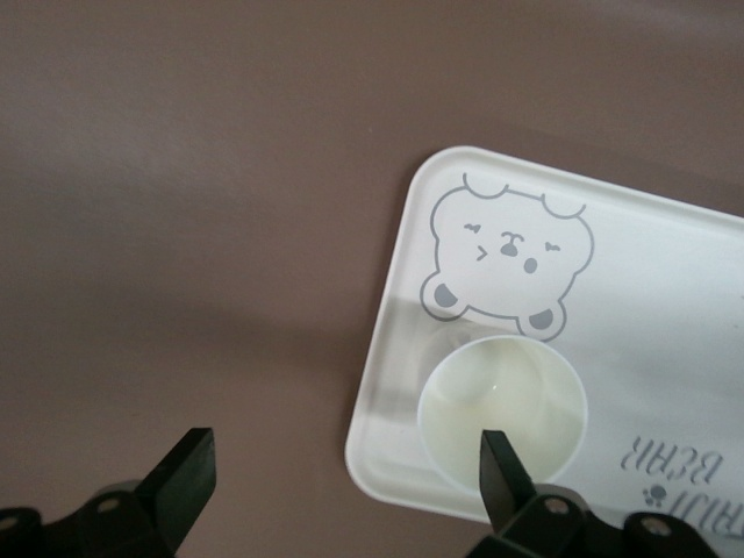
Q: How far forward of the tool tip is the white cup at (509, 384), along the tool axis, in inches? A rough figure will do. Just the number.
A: 5
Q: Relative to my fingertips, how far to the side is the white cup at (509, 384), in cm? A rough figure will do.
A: 9 to the right
